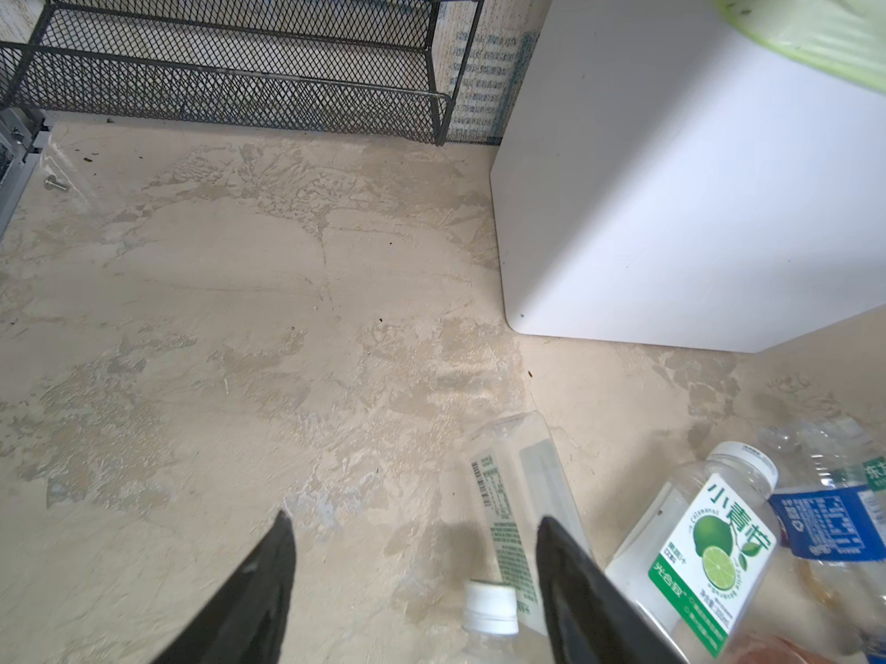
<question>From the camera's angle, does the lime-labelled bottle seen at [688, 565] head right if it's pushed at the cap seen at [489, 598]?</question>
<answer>no</answer>
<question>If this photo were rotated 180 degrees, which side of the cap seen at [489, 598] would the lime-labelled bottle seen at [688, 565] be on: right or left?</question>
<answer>left</answer>
